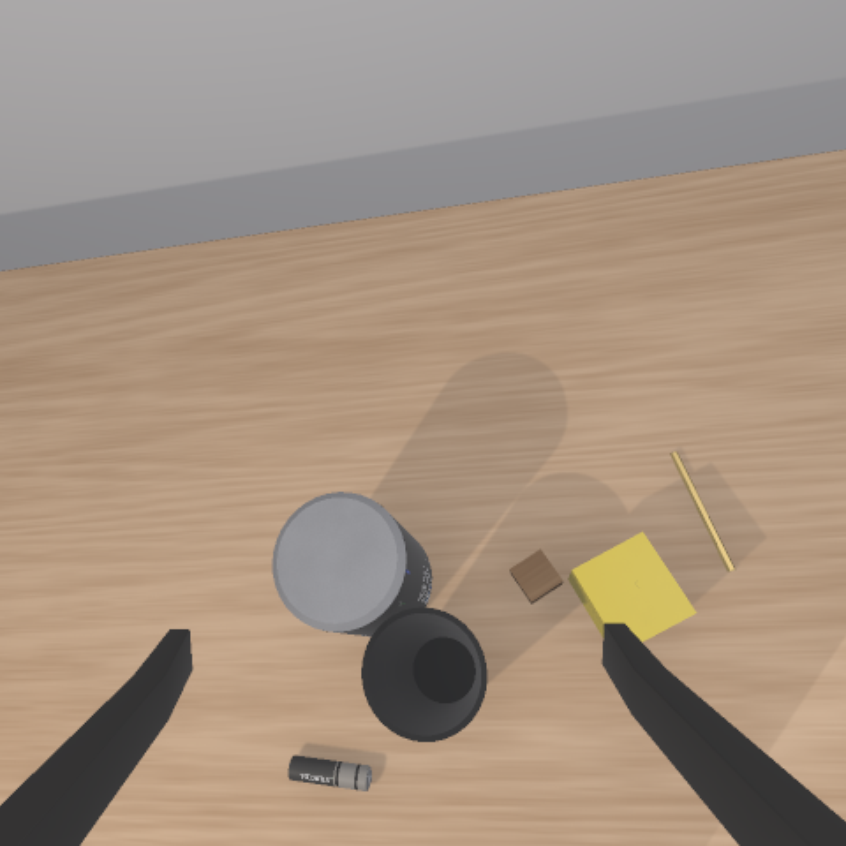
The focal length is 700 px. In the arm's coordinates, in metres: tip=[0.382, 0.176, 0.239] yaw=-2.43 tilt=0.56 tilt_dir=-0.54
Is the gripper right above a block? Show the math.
Block: at (536, 577)
Where the gripper would land: (474, 652)
Gap right in the picture: about 0.038 m
Gap up in the picture: about 0.044 m
Picture right, in the arm's axes = (cos(yaw), sin(yaw)) = (cos(-2.43), sin(-2.43)) = (-0.757, -0.653)
Picture up, in the arm's axes = (-sin(yaw), cos(yaw)) = (0.653, -0.757)
Move = gap right * picture right + gap up * picture up = 0.038 * (-0.757, -0.653) + 0.044 * (0.653, -0.757) = (0.000, -0.058) m
New position = tip + move = (0.382, 0.176) + (0.000, -0.058) = (0.382, 0.118) m
Length of the move = sqrt(0.000^2 + (-0.058)^2) = 0.058 m
Lined up (within 0.02 m)? 0.058 >= 0.02, so no
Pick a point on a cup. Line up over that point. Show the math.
Cup: at (423, 674)
Where the gripper would land: (474, 652)
Gap right in the picture: about -0.037 m
Gap up in the picture: about -0.012 m
Picture right, in the arm's axes = (cos(yaw), sin(yaw)) = (cos(-2.43), sin(-2.43)) = (-0.757, -0.653)
Picture up, in the arm's axes = (-sin(yaw), cos(yaw)) = (0.653, -0.757)
Move = gap right * picture right + gap up * picture up = -0.037 * (-0.757, -0.653) + (-0.012) * (0.653, -0.757) = (0.020, 0.033) m
New position = tip + move = (0.382, 0.176) + (0.020, 0.033) = (0.402, 0.209) m
Length of the move = sqrt(0.020^2 + 0.033^2) = 0.039 m
Lined up already (within 0.02 m)? 0.039 >= 0.02, so no
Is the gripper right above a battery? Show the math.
Battery: at (330, 772)
Where the gripper would land: (474, 652)
Gap right in the picture: about -0.096 m
Gap up in the picture: about -0.068 m
Picture right, in the arm's axes = (cos(yaw), sin(yaw)) = (cos(-2.43), sin(-2.43)) = (-0.757, -0.653)
Picture up, in the arm's axes = (-sin(yaw), cos(yaw)) = (0.653, -0.757)
Move = gap right * picture right + gap up * picture up = -0.096 * (-0.757, -0.653) + (-0.068) * (0.653, -0.757) = (0.028, 0.114) m
New position = tip + move = (0.382, 0.176) + (0.028, 0.114) = (0.410, 0.290) m
Length of the move = sqrt(0.028^2 + 0.114^2) = 0.117 m
Lined up (within 0.02 m)? 0.117 >= 0.02, so no
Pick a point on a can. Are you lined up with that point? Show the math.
Can: at (348, 564)
Where the gripper would land: (474, 652)
Gap right in the picture: about -0.059 m
Gap up in the picture: about 0.045 m
Picture right, in the arm's axes = (cos(yaw), sin(yaw)) = (cos(-2.43), sin(-2.43)) = (-0.757, -0.653)
Picture up, in the arm's axes = (-sin(yaw), cos(yaw)) = (0.653, -0.757)
Move = gap right * picture right + gap up * picture up = -0.059 * (-0.757, -0.653) + 0.045 * (0.653, -0.757) = (0.074, 0.004) m
New position = tip + move = (0.382, 0.176) + (0.074, 0.004) = (0.456, 0.180) m
Length of the move = sqrt(0.074^2 + 0.004^2) = 0.074 m
Lined up (within 0.02 m)? 0.074 >= 0.02, so no
